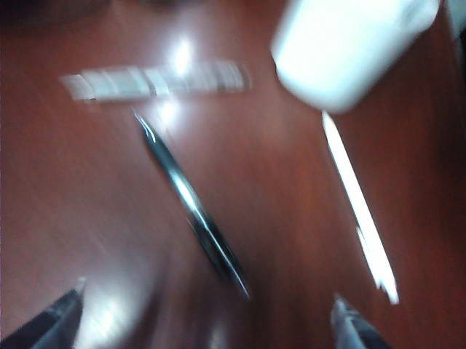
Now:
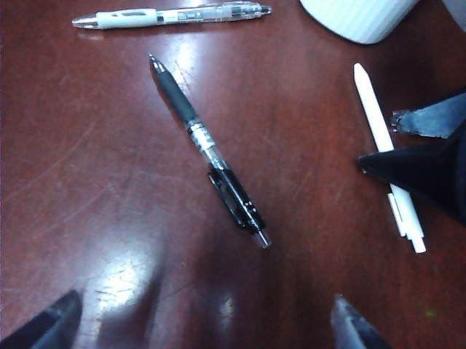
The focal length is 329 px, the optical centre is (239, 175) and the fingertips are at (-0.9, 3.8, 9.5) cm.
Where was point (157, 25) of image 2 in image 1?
[150, 99]
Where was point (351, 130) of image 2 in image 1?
[322, 176]
